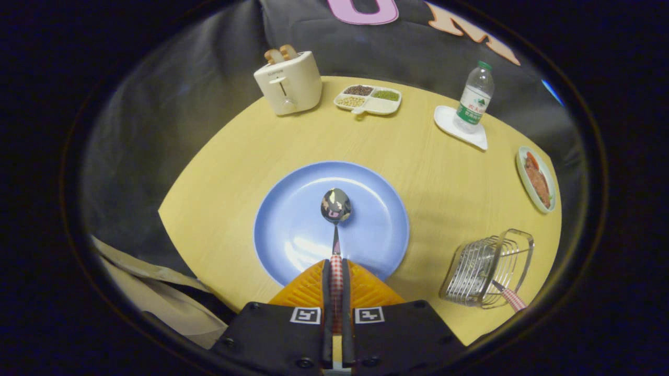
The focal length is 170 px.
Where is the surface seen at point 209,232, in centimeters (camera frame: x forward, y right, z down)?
(27.3, -26.6, 8.8)

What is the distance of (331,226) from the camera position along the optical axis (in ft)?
0.776

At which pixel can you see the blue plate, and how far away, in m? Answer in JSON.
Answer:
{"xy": [292, 230], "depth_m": 0.241}

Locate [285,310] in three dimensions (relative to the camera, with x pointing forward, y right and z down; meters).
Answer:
(0.063, -0.026, 0.066)

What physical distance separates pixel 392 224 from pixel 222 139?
52.7cm

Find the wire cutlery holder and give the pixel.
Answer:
(483, 271)

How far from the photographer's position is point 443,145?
0.927 feet

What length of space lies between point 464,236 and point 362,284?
0.664 ft

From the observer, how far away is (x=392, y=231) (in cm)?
21.4

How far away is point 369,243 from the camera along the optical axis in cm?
21.6

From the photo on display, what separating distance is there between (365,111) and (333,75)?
0.431 m

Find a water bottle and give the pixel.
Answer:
[474,99]

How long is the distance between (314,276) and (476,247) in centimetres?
20.0

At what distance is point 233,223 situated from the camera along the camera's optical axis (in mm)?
271

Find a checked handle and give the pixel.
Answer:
[512, 298]

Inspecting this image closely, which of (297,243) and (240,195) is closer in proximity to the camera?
(297,243)

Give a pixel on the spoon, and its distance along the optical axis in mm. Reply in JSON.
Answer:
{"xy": [336, 206], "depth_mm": 198}

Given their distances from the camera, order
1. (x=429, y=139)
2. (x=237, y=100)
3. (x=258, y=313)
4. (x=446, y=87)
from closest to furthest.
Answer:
(x=258, y=313) < (x=429, y=139) < (x=446, y=87) < (x=237, y=100)

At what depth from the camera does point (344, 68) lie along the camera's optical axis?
0.514m

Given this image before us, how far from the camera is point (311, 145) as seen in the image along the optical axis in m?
0.325

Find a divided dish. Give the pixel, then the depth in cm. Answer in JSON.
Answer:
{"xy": [368, 99], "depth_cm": 36.1}

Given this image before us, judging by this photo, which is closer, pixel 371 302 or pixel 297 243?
pixel 371 302

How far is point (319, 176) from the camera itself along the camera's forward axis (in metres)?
0.269
